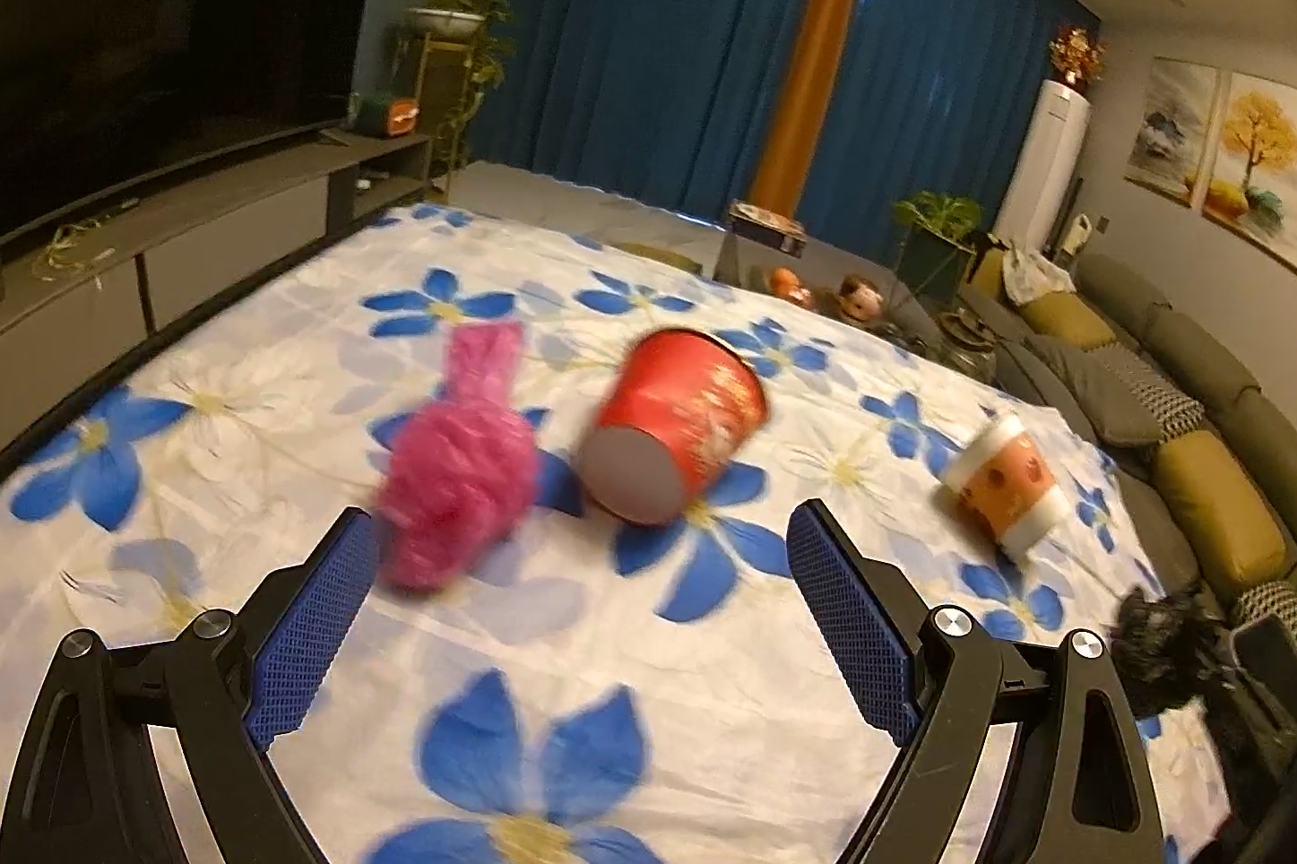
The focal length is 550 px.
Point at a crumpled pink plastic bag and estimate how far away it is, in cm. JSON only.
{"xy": [460, 455], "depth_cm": 17.8}
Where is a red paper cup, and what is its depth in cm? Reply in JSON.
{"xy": [672, 427], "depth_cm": 21.6}
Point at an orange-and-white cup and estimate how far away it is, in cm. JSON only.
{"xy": [1006, 479], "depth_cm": 25.2}
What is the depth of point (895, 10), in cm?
222.4
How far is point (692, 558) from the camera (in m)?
0.225
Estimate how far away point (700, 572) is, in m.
0.220
